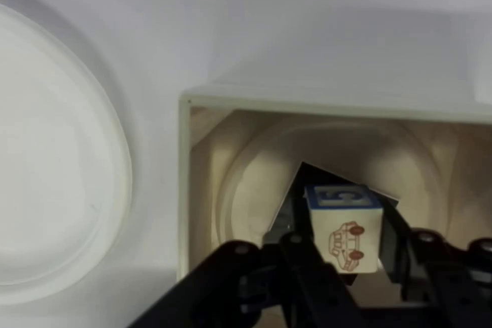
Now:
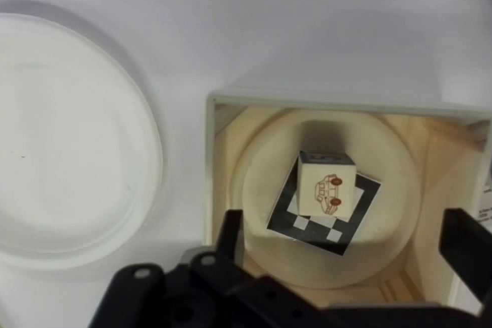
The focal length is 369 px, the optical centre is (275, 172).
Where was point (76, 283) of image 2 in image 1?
[35, 317]
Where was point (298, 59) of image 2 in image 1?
[299, 49]
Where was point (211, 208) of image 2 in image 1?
[185, 244]
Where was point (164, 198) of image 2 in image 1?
[137, 218]
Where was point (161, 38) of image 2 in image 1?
[128, 22]
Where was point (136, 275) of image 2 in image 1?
on the gripper
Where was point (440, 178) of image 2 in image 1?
[476, 198]
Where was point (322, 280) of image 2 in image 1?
hidden
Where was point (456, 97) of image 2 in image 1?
out of view
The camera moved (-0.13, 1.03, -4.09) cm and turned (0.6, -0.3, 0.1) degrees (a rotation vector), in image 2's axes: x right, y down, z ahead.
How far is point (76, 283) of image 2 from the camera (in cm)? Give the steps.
In image 1: (35, 317)
Lens distortion: small
Without the rotation = (35, 317) rotated by (-0.6, 0.3, -0.1) degrees = (37, 321)
Disparity in x = 37 - 76 = -39 px
Pixels from centre = 37 - 275 = -238 px
Depth = (focal length × move right - pixels from centre × move ahead) / disparity = (369 × (-0.13) - (-238) × (-4.09)) / (-39) = (-47.97 - 973.42) / (-39) = -1021.39 / (-39) = 26.2 cm
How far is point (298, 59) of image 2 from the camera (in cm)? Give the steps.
In image 1: (299, 49)
Lens distortion: small
Without the rotation = (299, 49) rotated by (-0.6, 0.3, -0.1) degrees = (301, 53)
Disparity in y = 53 - 59 = -6 px, too small to triangulate
Depth ≈ 21.5 cm
